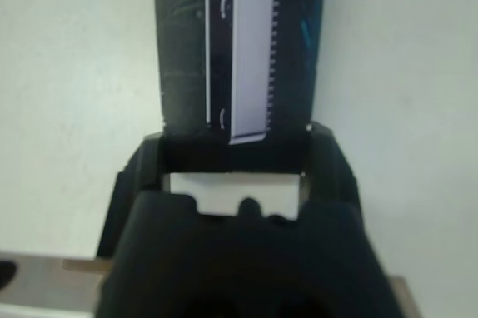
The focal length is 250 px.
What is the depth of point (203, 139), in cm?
9.6
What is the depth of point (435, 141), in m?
0.121
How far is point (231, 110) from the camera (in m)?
0.091
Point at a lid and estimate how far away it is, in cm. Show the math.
Pixel: (245, 44)
Endpoints: (158, 49), (317, 49)
Apparent size = 317 - 158 = 159 px
Real size ≈ 5.7 cm
Distance = focal length × real size / apparent size = 250 × 5.7 / 159 = 9.0 cm
